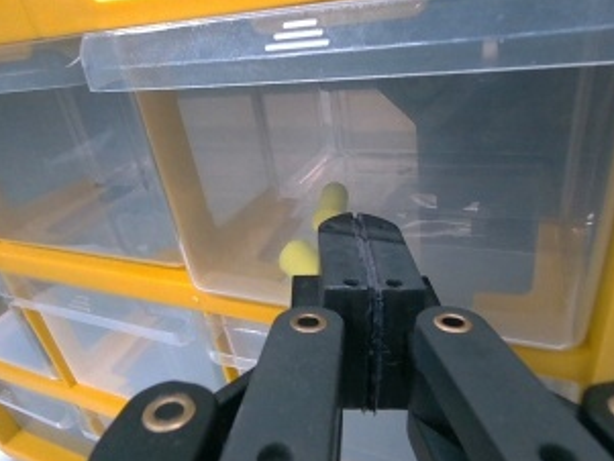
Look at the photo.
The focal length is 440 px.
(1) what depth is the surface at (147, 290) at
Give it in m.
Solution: Its depth is about 0.169 metres.
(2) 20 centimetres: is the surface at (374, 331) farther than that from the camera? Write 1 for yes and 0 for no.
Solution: 0
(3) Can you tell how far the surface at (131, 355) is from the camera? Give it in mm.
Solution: It's roughly 209 millimetres from the lens.
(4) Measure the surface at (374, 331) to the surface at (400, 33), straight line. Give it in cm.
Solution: 5.7 centimetres
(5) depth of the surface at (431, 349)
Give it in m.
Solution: That's 0.068 metres.
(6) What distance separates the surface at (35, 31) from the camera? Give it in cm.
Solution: Approximately 11.9 centimetres.
